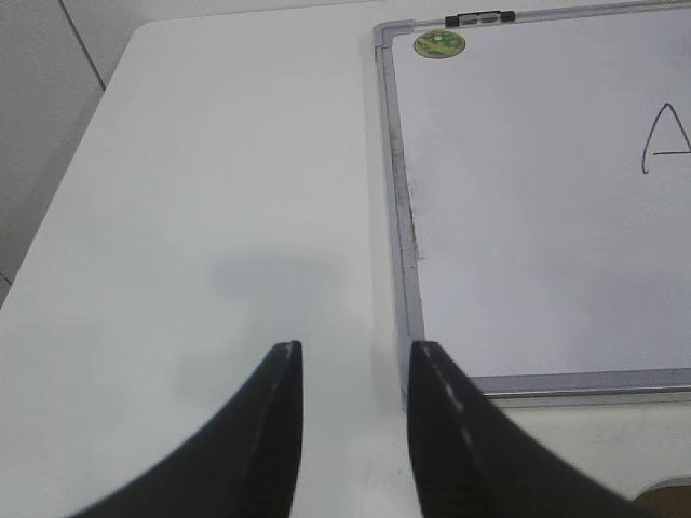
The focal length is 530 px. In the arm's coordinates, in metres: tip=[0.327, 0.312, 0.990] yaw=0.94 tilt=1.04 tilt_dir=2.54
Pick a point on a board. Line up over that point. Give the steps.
Board: pixel (540, 237)
Spot straight below the gripper: below the image
Error right in the image ≈ 0.133 m
Error up in the image ≈ 0.208 m
Image right, in the arm's axes = (cos(yaw), sin(yaw)) = (cos(0.94), sin(0.94)) = (0.590, 0.808)
Image up, in the arm's axes = (-sin(yaw), cos(yaw)) = (-0.808, 0.590)
Move = error right × image right + error up × image up = 0.133 × (0.590, 0.808) + 0.208 × (-0.808, 0.590) = (-0.090, 0.230) m
Goal = tip + move = (0.327, 0.312) + (-0.090, 0.230) = (0.237, 0.542) m
Distance to move = √((-0.090)² + 0.230²) = 0.247 m
Already lined up (within 0.02 m)? 0.247 ≥ 0.02, so no
